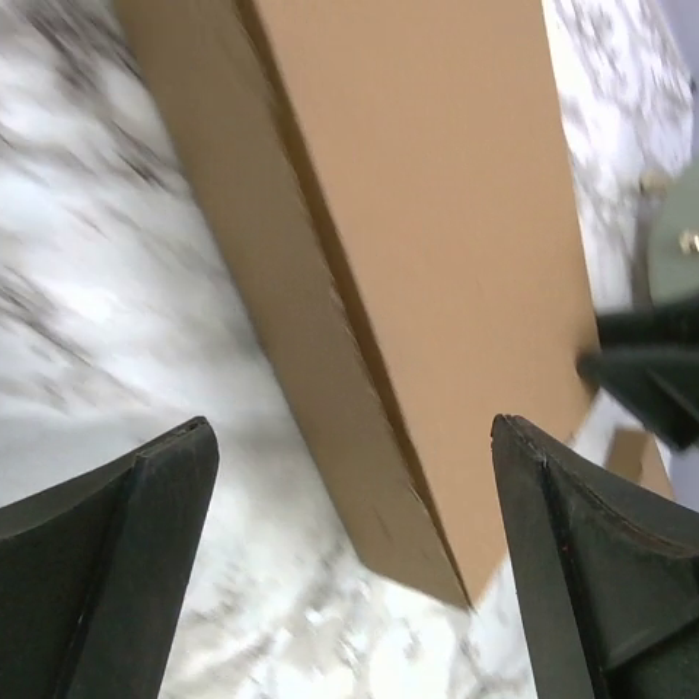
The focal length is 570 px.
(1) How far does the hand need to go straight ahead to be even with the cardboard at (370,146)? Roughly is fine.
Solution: That'd be 8 cm.
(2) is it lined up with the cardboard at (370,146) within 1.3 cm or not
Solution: No.
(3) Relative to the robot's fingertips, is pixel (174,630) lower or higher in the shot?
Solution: In the shot, pixel (174,630) appears lower than the robot's fingertips.
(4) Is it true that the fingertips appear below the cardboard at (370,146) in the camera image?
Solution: Yes.
